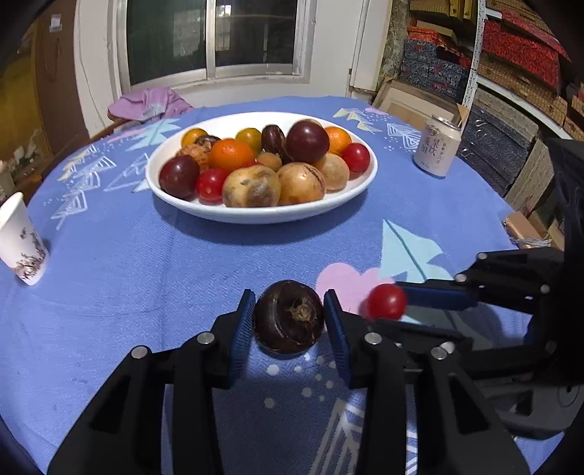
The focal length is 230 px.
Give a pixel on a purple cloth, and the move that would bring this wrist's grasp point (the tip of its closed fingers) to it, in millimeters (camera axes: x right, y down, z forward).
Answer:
(149, 104), offset (-606, -630, 577)

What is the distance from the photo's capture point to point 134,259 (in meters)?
0.157

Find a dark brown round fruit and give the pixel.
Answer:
(288, 318)

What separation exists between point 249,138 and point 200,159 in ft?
0.227

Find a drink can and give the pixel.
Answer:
[438, 146]

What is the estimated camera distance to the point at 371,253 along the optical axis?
0.582 feet

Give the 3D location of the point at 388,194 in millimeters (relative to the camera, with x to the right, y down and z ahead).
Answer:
(117, -53, 241)

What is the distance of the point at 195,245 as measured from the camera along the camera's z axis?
0.172 m

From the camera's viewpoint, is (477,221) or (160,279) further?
(477,221)

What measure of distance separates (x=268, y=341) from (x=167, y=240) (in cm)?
12.6

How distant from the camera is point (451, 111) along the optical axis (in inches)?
31.15

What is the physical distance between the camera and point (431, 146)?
26.6cm

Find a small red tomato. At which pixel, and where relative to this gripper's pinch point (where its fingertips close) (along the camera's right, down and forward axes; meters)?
(387, 301), offset (0.055, -0.001, -0.016)

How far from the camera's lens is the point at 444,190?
0.268m

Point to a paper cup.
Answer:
(22, 244)

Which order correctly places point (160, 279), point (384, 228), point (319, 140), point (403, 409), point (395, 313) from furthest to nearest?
point (384, 228), point (319, 140), point (160, 279), point (395, 313), point (403, 409)

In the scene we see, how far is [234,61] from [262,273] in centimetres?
141.3

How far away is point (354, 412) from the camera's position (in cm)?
9.6

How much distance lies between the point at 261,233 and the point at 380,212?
0.406 ft

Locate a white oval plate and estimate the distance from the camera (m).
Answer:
(255, 215), 0.147 m

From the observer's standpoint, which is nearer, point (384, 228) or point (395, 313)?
point (395, 313)

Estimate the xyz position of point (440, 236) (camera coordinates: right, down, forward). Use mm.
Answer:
(161, -4, 198)

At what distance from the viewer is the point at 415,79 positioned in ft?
3.345
